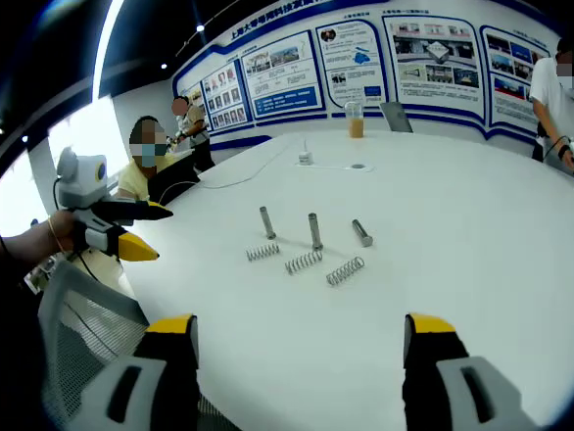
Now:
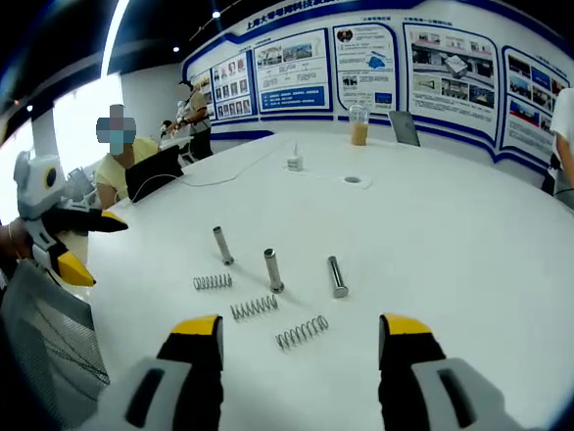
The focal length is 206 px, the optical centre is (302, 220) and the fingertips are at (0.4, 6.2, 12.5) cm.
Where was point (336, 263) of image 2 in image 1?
[359, 223]
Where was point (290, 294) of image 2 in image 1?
[328, 250]
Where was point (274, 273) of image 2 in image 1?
[316, 234]
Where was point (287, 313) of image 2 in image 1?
[329, 262]
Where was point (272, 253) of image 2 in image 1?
[315, 216]
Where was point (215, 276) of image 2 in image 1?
[265, 246]
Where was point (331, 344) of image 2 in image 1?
[368, 281]
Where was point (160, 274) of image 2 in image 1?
[210, 255]
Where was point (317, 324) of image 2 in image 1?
[356, 263]
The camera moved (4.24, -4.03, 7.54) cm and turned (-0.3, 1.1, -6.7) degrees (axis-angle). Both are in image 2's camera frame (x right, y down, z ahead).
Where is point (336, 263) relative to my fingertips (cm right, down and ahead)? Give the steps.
In image 1: (359, 223)
Lens distortion: small
Without the rotation = (359, 223) rotated by (0.3, -1.1, 6.7) degrees = (354, 228)
Parallax in y = 228 - 263 = -35 px
Pixels from centre = 228 - 220 = 8 px
Depth = (focal length * move down - pixels from centre * move ahead) / parallax = (206 * (-4.03) - 8 * 7.54) / (-35) = (-830.18 - 60.32) / (-35) = -890.5 / (-35) = 25.4 cm
Right of the camera = (x - centre x) * depth / focal length = (336 - 302) * 25.4 / 206 = 4.2 cm
Down from the camera = (y - centre y) * depth / focal length = (263 - 220) * 25.4 / 206 = 5.3 cm
From the fingertips = (right, down, depth) - fingertips = (4.2, 5.3, 25.4) - (0.4, 6.2, 12.5) = (3.8, -0.9, 12.9) cm
Between the fingers? no
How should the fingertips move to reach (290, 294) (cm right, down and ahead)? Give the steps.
In image 1: (328, 250)
Lens distortion: too large to triangulate
Depth: about 22.7 cm
Right of the camera: about -1.4 cm
Down from the camera: about 8.5 cm
From the fingertips = (right, down, depth) - fingertips = (-1.4, 8.5, 22.7) - (0.4, 6.2, 12.5) = (-1.8, 2.3, 10.2) cm
Between the fingers? no
